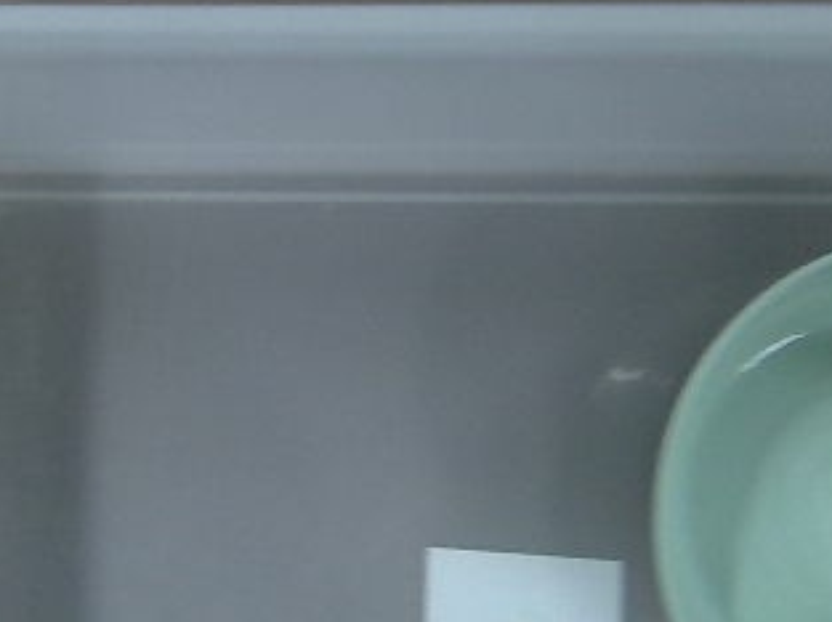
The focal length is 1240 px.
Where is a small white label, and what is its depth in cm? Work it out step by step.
Location: (474, 588)
Edges: (427, 597), (621, 603)
Apparent size = sqrt((621 - 427)**2 + (603 - 597)**2) = 194 px
Actual size ~ 4.5 cm
Distance from the camera = focal length * actual size / apparent size = 1240 * 4.5 / 194 = 28.8 cm
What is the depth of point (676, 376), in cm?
28.8
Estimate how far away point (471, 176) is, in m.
0.292
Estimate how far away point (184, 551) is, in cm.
29.3
